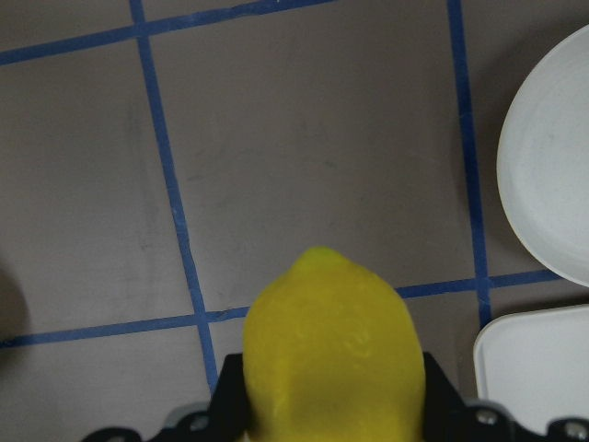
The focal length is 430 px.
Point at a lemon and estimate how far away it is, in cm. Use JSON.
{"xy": [334, 372], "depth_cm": 12.0}
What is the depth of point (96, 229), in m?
0.361
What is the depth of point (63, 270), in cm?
37.0
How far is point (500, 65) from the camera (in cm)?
31.7
